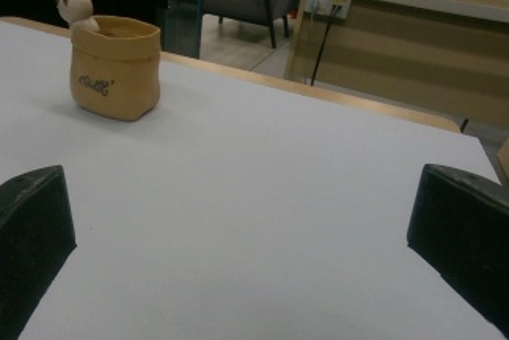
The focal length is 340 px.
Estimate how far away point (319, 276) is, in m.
0.199
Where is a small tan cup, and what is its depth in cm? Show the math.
Location: (115, 88)
Endpoints: (71, 68), (157, 68)
Size in the image = 157 - 71 = 86 px
True size ~ 7.9 cm
Depth = focal length * true size / size in the image = 340 * 7.9 / 86 = 31.2 cm
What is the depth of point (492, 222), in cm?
6.8
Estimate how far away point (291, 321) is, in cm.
17.4
